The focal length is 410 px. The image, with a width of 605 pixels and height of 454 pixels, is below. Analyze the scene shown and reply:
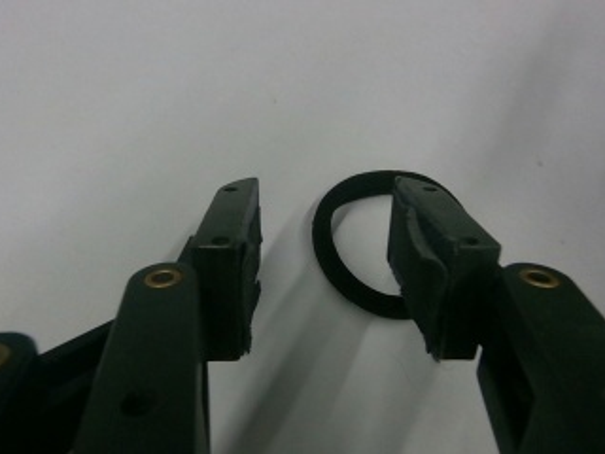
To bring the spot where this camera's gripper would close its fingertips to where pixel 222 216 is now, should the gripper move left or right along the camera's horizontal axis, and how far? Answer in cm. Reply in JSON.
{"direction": "left", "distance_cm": 2.4}

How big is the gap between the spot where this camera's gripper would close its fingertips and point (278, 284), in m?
0.020

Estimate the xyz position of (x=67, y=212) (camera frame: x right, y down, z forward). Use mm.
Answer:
(-67, -4, 115)

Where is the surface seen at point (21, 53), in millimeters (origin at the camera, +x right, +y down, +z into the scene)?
(-97, -60, 140)

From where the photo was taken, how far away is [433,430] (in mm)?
100

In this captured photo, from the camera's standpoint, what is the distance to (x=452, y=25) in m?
0.173

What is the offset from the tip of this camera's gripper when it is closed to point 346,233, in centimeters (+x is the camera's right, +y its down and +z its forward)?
(0.5, 0.0, 1.0)

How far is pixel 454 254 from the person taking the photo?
69 mm

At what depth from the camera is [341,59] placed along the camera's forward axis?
0.156m

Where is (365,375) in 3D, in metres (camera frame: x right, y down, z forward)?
(0.016, 0.038, 0.104)

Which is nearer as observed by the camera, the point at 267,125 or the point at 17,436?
the point at 17,436

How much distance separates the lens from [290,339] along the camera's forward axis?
4.18 inches

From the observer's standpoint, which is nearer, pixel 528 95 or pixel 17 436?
pixel 17 436

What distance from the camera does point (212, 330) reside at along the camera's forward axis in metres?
0.072

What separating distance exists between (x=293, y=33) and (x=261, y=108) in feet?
0.136

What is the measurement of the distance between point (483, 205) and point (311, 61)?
0.081 m

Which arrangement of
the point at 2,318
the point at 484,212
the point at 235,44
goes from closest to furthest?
the point at 2,318
the point at 484,212
the point at 235,44

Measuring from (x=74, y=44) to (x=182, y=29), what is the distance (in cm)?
3.9

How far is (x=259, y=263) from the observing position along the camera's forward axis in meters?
0.114

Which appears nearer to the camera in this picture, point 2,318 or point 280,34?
point 2,318

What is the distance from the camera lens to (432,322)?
75mm

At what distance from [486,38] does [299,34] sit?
7.9 centimetres

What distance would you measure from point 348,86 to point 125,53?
0.266 feet

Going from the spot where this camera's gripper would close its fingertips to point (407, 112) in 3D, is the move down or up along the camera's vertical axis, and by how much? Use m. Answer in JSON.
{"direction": "up", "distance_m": 0.043}

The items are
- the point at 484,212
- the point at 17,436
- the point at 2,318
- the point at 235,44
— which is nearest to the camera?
the point at 17,436

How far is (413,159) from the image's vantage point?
137mm
